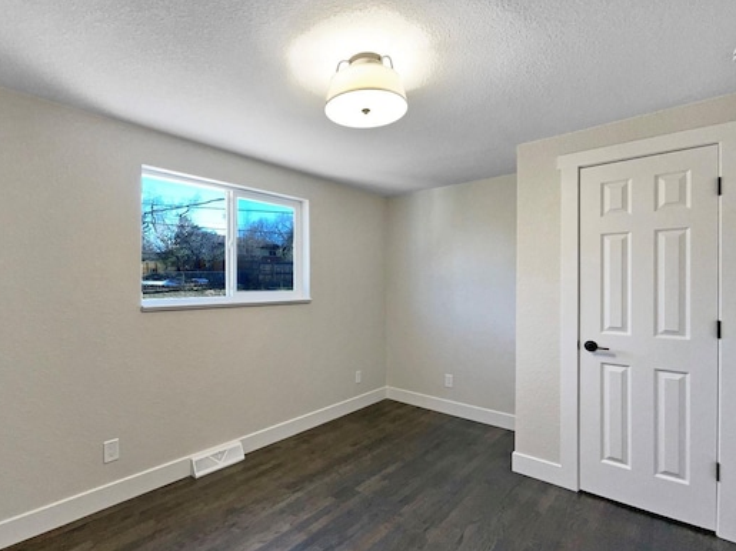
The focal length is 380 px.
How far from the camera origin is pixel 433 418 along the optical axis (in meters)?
3.79

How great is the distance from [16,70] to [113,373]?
1635 millimetres

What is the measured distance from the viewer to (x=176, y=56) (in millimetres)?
1628

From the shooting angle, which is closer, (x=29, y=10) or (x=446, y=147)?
(x=29, y=10)

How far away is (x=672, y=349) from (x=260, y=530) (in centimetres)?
252

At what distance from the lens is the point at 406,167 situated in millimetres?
3341

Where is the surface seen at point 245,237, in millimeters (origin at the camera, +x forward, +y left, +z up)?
(3087, 1033, 308)

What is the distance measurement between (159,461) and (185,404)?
1.26ft

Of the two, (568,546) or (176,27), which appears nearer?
(176,27)

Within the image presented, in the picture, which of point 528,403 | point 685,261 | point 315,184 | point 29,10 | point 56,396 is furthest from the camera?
point 315,184

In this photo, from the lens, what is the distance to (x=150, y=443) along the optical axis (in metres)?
2.32

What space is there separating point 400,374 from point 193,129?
3.20 metres

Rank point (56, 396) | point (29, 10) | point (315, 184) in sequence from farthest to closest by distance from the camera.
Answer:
point (315, 184) → point (56, 396) → point (29, 10)

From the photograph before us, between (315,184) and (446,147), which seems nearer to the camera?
(446,147)

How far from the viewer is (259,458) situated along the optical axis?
2.79m

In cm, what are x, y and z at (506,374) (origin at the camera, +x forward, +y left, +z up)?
(362, -127, -94)

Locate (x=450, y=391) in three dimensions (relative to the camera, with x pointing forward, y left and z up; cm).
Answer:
(395, -83, -121)

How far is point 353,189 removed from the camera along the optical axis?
4007 millimetres

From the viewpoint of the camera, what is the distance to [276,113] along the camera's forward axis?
221 centimetres

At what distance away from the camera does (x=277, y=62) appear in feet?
5.60

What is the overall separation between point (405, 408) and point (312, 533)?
2.20 metres

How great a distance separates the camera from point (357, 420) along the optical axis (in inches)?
145

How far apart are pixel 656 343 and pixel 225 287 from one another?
9.44 feet
